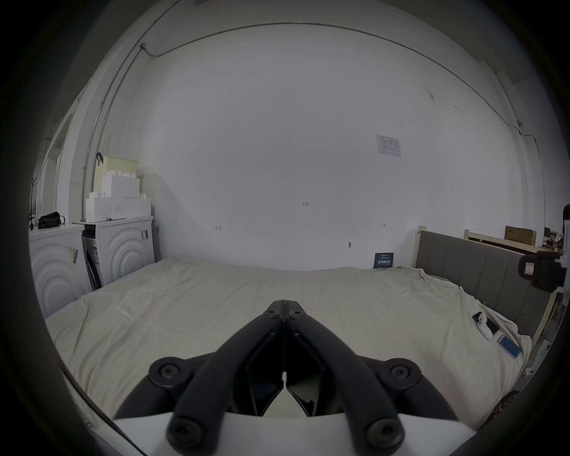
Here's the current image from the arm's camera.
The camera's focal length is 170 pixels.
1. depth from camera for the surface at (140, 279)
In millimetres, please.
702 mm
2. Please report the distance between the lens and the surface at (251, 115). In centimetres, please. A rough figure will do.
110 cm
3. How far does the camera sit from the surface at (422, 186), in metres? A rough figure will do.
1.08 m
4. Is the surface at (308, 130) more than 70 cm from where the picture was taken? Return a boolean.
True
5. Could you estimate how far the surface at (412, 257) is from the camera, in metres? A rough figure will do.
1.13 m
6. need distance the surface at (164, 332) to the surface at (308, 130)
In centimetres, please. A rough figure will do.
141 cm
